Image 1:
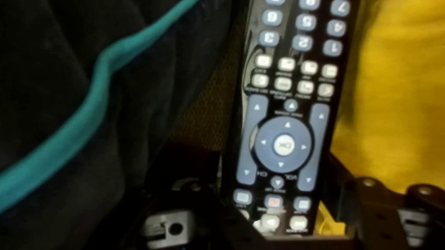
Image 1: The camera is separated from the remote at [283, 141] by 15 cm.
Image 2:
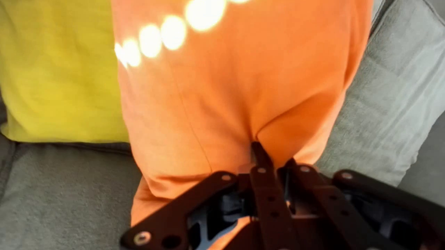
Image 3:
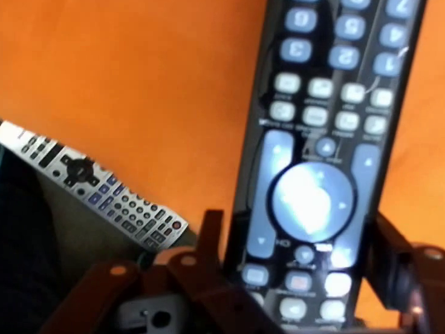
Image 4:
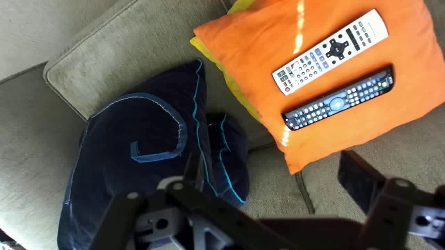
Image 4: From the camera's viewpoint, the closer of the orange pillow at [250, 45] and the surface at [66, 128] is the orange pillow at [250, 45].
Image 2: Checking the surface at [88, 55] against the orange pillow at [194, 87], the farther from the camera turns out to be the surface at [88, 55].
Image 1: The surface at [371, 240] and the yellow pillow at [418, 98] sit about 8 cm from each other.
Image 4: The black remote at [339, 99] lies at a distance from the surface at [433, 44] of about 19 cm.
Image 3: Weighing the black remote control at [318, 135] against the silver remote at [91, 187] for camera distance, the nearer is the black remote control.
